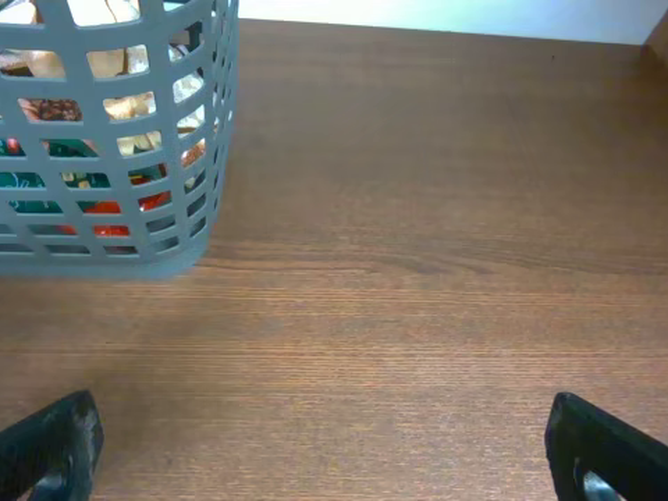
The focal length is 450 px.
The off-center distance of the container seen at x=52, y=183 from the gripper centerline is 150 millimetres to the left.
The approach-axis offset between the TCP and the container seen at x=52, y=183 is 165 millimetres.
